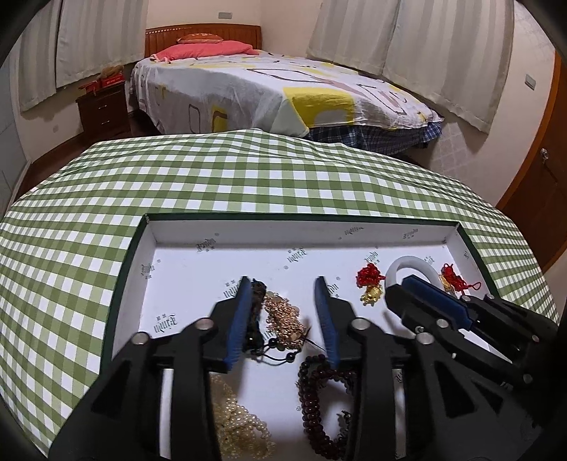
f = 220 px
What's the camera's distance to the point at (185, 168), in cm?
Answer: Close to 24.9 centimeters.
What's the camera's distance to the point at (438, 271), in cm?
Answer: Close to 19.0 centimeters.
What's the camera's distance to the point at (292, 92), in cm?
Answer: Close to 35.9 centimeters.
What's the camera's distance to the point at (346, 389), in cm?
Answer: Close to 11.2 centimeters.
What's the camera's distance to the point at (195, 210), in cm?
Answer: Close to 20.6 centimeters.
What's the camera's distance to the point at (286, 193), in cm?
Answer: Close to 24.1 centimeters.
